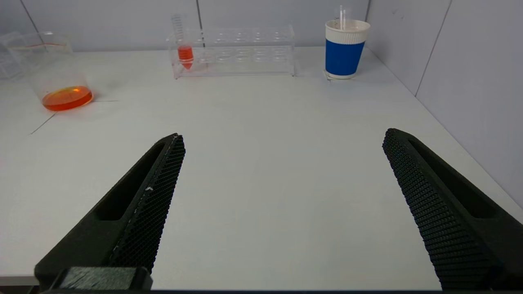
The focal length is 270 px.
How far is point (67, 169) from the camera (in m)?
0.321
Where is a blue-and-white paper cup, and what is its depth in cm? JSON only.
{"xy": [344, 40], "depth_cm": 45.1}
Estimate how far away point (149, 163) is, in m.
0.102
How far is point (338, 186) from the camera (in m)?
0.292
